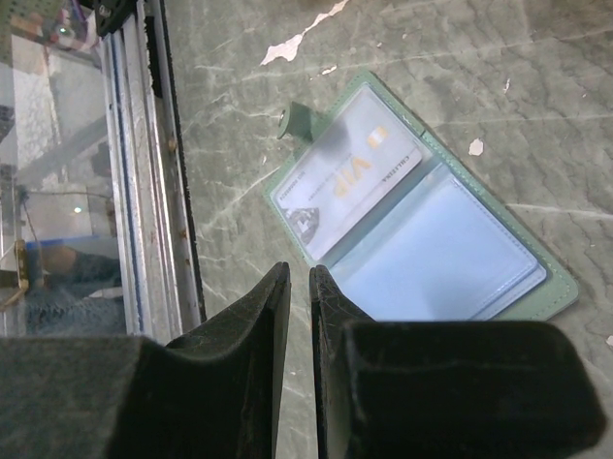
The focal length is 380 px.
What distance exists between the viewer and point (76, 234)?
47.9cm

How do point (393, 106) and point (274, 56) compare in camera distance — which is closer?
point (393, 106)

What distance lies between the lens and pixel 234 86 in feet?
0.952

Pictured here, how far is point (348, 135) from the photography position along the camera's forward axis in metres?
0.216

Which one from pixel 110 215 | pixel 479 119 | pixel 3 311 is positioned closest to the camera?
pixel 479 119

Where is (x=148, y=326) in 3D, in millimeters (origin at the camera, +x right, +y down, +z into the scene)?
(-145, 90, 354)

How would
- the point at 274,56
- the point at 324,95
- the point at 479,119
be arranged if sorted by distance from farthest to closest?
the point at 274,56, the point at 324,95, the point at 479,119

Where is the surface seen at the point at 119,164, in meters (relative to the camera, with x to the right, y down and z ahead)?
(-0.194, -0.068, 0.397)

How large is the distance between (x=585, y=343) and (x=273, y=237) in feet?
0.587

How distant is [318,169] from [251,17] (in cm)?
14.1

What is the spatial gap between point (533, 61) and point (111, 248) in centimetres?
41.6

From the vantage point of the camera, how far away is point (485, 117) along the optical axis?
17.8 centimetres

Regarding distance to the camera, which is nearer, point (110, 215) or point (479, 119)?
point (479, 119)

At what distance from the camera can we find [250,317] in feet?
0.300

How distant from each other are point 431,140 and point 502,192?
43 millimetres

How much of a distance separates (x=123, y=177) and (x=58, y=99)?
0.250 metres

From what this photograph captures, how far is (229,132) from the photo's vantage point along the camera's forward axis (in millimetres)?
292

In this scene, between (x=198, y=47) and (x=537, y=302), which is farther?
(x=198, y=47)

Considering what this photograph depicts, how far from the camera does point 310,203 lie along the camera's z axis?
0.758 ft

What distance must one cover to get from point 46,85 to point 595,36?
2.184ft

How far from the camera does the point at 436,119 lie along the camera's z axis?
0.631ft

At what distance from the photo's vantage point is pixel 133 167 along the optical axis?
1.253ft

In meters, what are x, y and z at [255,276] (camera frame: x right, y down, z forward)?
(-0.036, 0.033, 0.269)
